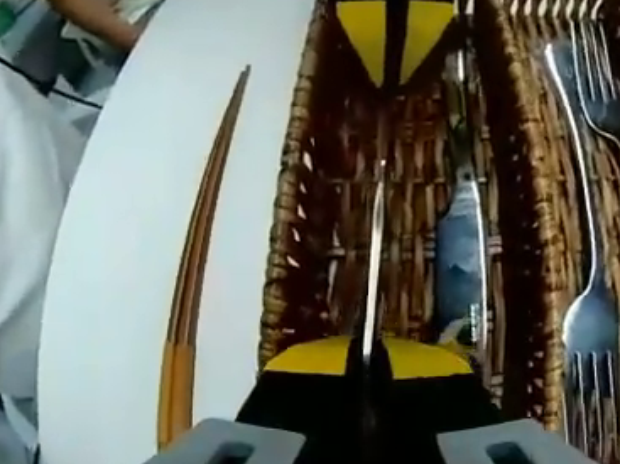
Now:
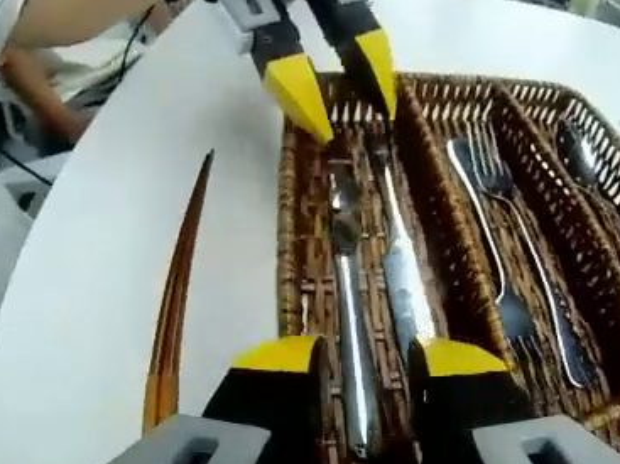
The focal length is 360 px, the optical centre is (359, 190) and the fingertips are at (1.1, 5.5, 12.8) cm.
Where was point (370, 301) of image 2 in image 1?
[413, 275]
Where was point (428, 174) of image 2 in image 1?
[508, 101]
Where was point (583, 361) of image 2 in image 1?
out of view
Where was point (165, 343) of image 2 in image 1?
[181, 315]
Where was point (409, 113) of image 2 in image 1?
[489, 8]
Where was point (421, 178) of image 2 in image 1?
[501, 102]
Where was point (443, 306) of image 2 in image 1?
[504, 291]
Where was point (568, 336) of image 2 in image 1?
out of view
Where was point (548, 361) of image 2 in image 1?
[618, 388]
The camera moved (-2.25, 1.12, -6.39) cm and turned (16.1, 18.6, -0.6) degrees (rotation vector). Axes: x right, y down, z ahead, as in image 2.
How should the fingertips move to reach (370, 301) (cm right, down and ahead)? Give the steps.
In image 1: (413, 275)
Lens distortion: small
Without the rotation = (413, 275) rotated by (-16.1, -18.6, 0.6) degrees = (292, 394)
Parallax in y = 394 - 301 = 93 px
Pixels from centre = 394 - 190 = 204 px
Depth = (focal length * move down - pixels from centre * move ahead) / parallax = (360 * 1.12 - 204 * (-6.39)) / 93 = (403.2 - (-1303.56)) / 93 = 1706.76 / 93 = 18.4 cm
Right of the camera ≈ 0.6 cm
Down from the camera ≈ 5.9 cm
From the fingertips = (right, down, depth) - fingertips = (0.6, 5.9, 18.4) - (1.1, 5.5, 12.8) = (-0.5, 0.4, 5.6) cm
If I closed now, would that point be between the fingertips? no
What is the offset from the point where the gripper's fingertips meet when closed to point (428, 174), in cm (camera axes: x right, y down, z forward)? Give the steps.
In image 1: (508, 101)
Lens distortion: too large to triangulate
Depth by eye ≈ 20.2 cm
Right of the camera = (x - centre x) * depth / focal length = (428 - 359) * 20.2 / 360 = 3.9 cm
Down from the camera = (y - centre y) * depth / focal length = (174 - 190) * 20.2 / 360 = -0.9 cm
From the fingertips = (right, down, depth) - fingertips = (3.9, -0.9, 20.2) - (1.1, 5.5, 12.8) = (2.8, -6.4, 7.4) cm
If I closed now, would that point be between the fingertips? no
